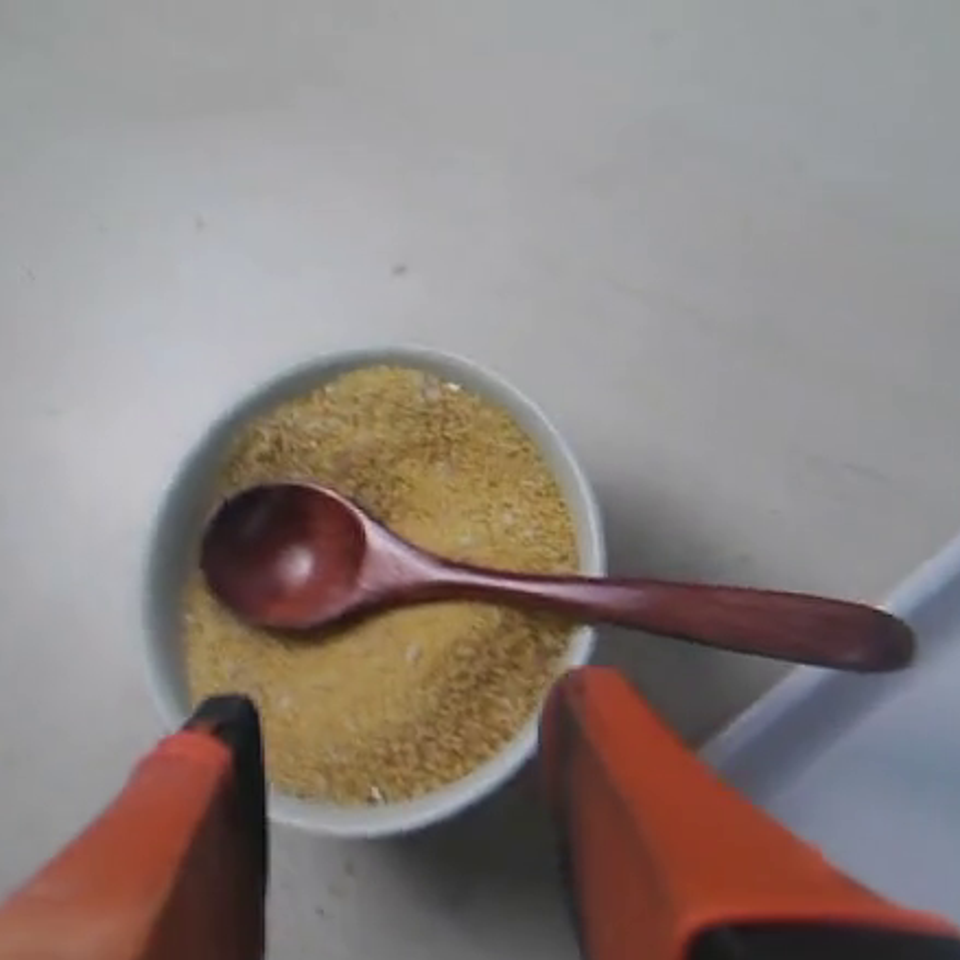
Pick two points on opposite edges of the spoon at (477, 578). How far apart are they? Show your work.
True span ≈ 17.1 cm
Opposite edges: (201, 548), (905, 626)
Apparent span = √((905 - 201)² + (626 - 548)²) = 708 px
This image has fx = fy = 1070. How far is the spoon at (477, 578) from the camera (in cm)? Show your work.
Distance from the camera = focal length · true span / apparent span = 1070 · 17.1 / 708 = 25.8 cm
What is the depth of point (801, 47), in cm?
33.9
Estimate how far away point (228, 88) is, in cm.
40.8
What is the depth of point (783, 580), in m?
0.289
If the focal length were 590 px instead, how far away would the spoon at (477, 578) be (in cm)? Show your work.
Distance from the camera = focal length · true span / apparent span = 590 · 17.1 / 708 = 14.2 cm
